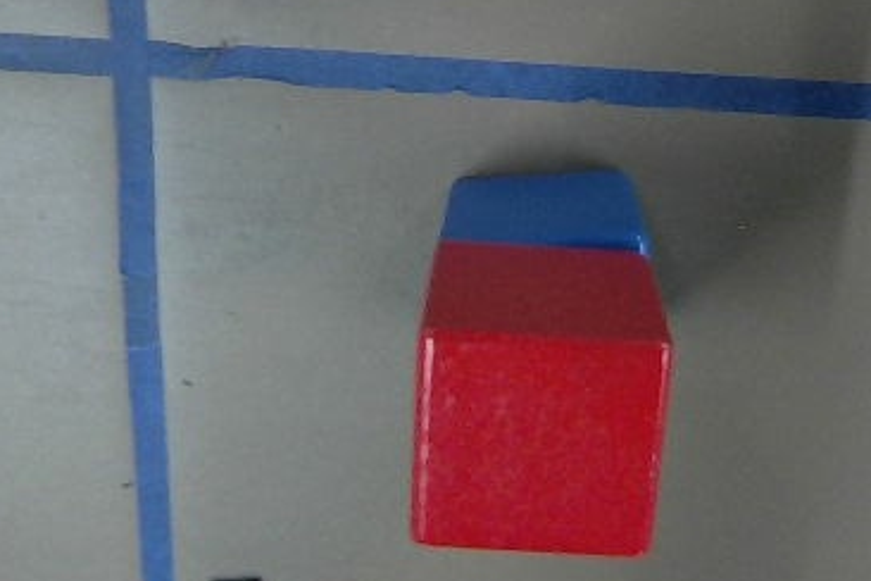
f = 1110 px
If you swept your gaze across the photo from one side edge to the other, which edge, right or left, should you start from to reach the blue block at pixel 574,210 as early as possible?

Right

If you counted objects on each side of the photo's vertical midline, which side's count, left or right, would leave out the blue block at pixel 574,210?

Left

